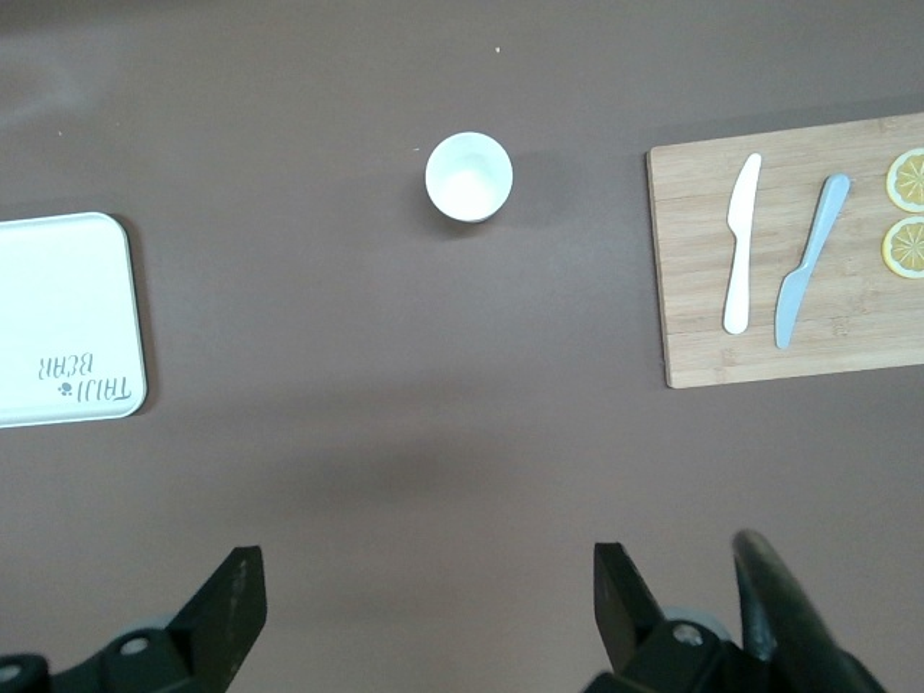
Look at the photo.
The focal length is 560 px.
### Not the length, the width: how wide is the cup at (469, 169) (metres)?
About 0.076 m.

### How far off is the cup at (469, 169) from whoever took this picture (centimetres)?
About 54.6 cm.

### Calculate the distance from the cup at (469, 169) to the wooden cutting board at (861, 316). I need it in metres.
About 0.409 m.

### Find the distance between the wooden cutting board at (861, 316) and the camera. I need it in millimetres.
About 541 mm.

